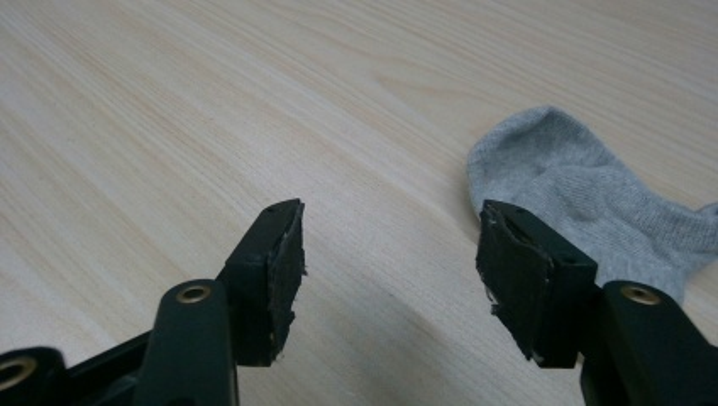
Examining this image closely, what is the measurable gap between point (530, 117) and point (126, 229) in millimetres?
166

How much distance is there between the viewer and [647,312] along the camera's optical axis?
0.060 meters

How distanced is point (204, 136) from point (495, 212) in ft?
0.439

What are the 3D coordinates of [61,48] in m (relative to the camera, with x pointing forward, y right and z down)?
(0.195, -0.158, -0.082)

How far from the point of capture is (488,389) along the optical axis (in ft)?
0.382

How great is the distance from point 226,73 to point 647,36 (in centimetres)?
27.4

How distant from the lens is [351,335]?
0.123 m

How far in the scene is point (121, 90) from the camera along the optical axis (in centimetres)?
18.0

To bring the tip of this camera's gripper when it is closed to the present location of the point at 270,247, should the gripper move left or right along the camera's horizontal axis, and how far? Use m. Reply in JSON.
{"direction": "left", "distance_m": 0.026}

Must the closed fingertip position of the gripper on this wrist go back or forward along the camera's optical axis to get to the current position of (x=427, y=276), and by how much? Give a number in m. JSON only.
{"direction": "forward", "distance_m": 0.024}

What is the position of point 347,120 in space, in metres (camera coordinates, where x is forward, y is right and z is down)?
(0.179, -0.005, -0.040)

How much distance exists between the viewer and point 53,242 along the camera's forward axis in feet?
0.438

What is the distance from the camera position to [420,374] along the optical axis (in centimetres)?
11.7

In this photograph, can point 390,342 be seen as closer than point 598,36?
Yes

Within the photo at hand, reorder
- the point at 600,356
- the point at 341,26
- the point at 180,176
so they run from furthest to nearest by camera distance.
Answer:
1. the point at 341,26
2. the point at 180,176
3. the point at 600,356

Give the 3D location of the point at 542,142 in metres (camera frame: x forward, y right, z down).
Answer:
(0.161, 0.081, -0.026)

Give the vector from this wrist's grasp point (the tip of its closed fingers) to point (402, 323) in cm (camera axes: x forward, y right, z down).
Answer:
(1.4, 0.6, 3.5)

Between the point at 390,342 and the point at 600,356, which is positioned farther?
the point at 390,342

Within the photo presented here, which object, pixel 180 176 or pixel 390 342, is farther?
pixel 180 176

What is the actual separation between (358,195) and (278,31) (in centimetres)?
12.6

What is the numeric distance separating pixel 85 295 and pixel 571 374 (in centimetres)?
16.3

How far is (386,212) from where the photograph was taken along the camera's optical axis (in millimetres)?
151

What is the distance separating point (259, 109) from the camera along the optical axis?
17.9 cm

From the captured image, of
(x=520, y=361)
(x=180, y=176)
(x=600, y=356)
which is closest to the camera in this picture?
(x=600, y=356)

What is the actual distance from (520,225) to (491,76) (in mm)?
155

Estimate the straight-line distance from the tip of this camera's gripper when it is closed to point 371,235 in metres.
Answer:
0.033

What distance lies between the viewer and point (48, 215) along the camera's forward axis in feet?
0.457
